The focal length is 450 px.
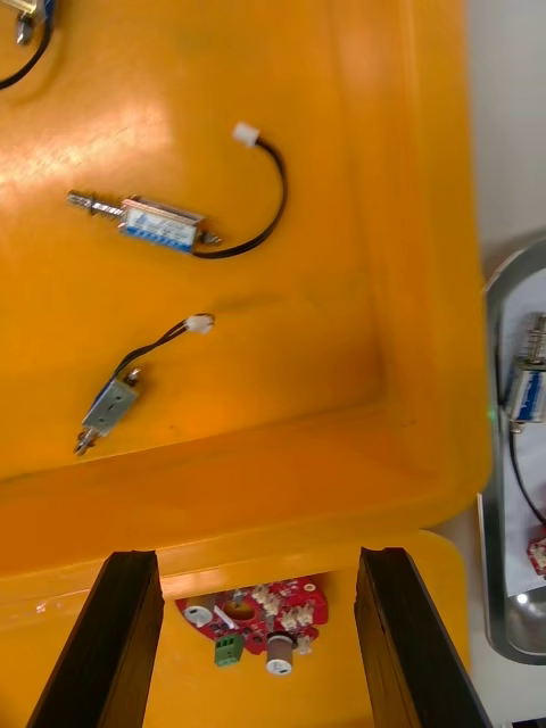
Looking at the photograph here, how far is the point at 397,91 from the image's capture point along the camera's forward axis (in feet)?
0.399

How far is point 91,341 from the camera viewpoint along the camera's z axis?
209mm

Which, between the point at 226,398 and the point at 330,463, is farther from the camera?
the point at 226,398

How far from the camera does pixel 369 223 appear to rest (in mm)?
188

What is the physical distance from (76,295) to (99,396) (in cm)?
4.7

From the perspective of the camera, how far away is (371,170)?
0.576 ft

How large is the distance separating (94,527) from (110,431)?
50mm

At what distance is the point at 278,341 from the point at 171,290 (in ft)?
0.178

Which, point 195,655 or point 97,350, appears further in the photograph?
point 195,655

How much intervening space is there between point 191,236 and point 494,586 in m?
0.240

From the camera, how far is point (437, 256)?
0.132 m

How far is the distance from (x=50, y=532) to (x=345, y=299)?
0.550 feet

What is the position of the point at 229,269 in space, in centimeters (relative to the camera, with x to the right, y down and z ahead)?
(-1.4, -3.7, 19.7)

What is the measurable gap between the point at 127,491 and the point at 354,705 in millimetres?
256

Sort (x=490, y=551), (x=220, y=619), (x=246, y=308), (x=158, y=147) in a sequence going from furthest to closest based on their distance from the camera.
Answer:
1. (x=220, y=619)
2. (x=490, y=551)
3. (x=246, y=308)
4. (x=158, y=147)

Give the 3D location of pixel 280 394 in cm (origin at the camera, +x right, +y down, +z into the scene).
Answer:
(0.9, 2.0, 22.2)

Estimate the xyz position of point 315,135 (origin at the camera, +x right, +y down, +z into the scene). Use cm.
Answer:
(2.1, -8.6, 17.7)

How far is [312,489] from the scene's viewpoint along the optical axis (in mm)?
182

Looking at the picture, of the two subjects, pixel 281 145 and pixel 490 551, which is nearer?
pixel 281 145

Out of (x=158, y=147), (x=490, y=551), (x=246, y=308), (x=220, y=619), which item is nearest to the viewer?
(x=158, y=147)

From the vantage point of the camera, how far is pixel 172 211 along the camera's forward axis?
181mm

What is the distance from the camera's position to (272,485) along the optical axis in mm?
191

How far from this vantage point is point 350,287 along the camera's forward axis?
20.2 centimetres
